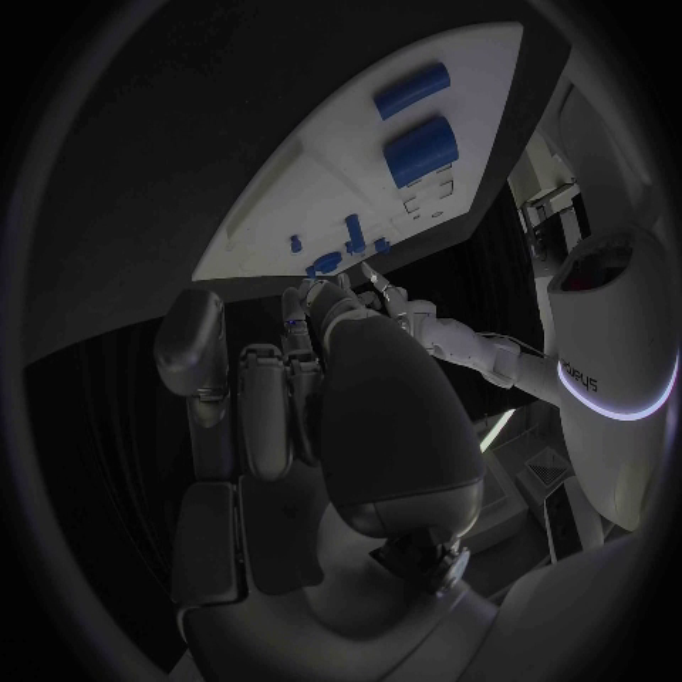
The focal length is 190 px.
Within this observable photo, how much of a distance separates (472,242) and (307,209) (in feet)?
5.027

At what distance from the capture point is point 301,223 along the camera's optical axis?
7.26 inches

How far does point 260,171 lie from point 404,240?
1.308 ft

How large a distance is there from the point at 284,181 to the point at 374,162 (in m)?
0.086

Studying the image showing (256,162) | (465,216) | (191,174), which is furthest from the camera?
(465,216)

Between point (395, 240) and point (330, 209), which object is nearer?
point (330, 209)

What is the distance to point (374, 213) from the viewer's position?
24.5cm

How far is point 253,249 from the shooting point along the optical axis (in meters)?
0.191

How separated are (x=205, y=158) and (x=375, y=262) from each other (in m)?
0.501

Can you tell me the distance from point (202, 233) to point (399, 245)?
43.4 cm

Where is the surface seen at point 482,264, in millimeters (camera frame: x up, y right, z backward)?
(461, 1120, -1173)

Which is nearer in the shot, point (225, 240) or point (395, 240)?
point (225, 240)

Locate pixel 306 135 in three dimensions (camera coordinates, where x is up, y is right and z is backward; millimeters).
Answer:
(106, -20, -96)

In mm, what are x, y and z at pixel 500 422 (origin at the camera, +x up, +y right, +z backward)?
(-688, 1704, -1474)

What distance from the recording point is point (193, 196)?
10.4 cm

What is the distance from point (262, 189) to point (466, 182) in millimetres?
282

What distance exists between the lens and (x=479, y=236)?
1.117m

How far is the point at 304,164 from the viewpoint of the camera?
10.7 centimetres

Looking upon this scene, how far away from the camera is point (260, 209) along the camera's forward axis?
0.434 feet

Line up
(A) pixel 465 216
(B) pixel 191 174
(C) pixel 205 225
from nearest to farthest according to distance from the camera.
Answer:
(B) pixel 191 174
(C) pixel 205 225
(A) pixel 465 216

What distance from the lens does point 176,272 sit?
17.6 cm

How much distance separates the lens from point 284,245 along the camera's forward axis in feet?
0.707
